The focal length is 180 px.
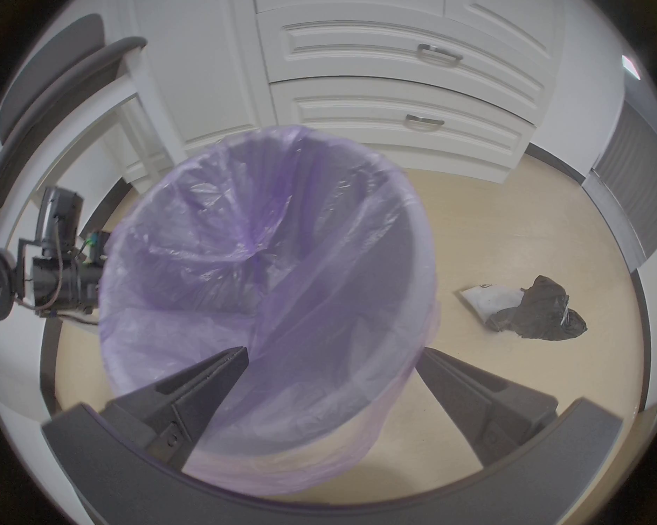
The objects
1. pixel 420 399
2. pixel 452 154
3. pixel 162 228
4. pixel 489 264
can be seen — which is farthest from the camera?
pixel 452 154

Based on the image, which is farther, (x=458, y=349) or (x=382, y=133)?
(x=382, y=133)

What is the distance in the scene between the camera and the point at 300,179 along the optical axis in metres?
0.163

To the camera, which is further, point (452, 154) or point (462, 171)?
point (462, 171)

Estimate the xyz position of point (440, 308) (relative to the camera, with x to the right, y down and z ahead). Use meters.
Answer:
(0.204, 0.084, 0.295)

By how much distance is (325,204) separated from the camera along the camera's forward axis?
15.5cm

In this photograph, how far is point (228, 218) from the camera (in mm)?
173

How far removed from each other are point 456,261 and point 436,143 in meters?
0.354

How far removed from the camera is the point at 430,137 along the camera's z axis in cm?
41.0

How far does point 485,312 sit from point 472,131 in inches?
19.55

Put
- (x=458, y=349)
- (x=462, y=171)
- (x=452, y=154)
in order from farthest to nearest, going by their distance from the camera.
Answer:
1. (x=462, y=171)
2. (x=452, y=154)
3. (x=458, y=349)

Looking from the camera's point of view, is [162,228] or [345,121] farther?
[345,121]

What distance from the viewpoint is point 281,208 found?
0.602ft

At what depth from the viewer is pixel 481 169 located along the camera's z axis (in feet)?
1.527

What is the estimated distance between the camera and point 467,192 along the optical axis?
1.524ft

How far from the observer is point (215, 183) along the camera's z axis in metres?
0.149

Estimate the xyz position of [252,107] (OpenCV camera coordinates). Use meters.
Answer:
(-0.201, -0.409, 0.364)

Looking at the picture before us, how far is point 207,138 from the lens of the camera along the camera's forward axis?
42.8cm

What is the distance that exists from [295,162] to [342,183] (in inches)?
2.30

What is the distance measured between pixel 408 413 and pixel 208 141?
0.819m

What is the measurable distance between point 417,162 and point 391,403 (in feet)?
2.046

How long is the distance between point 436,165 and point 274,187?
571 millimetres

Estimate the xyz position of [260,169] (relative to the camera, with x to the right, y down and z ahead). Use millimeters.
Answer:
(-68, -92, 161)
